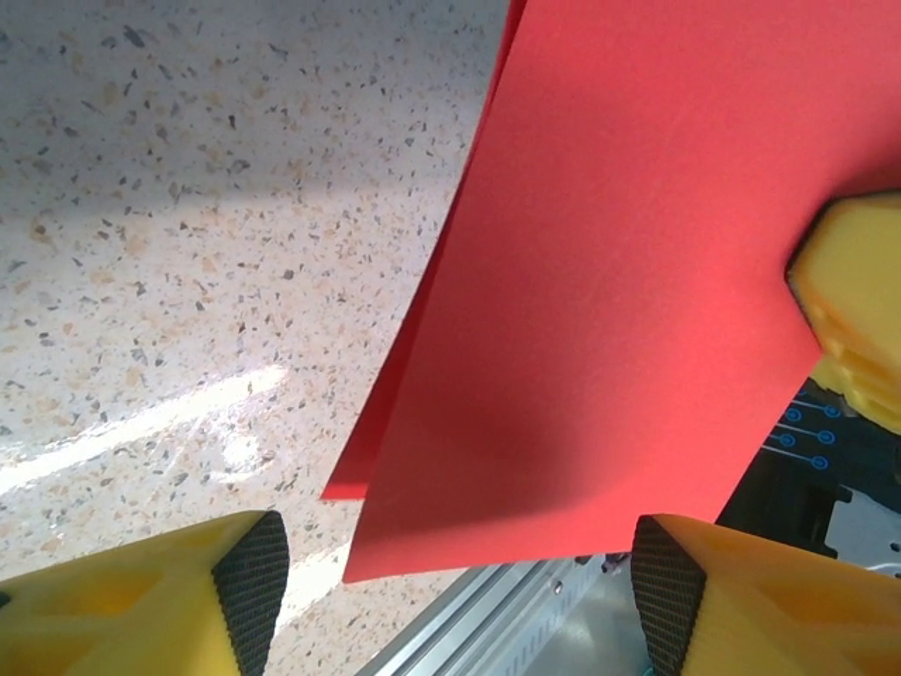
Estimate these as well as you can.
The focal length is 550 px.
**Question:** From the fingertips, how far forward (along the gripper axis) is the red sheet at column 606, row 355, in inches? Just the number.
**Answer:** 0.4

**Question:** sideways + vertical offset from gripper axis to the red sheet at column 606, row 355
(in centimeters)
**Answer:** right: 2.3; up: 3.1

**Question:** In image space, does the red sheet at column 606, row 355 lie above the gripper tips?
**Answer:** yes

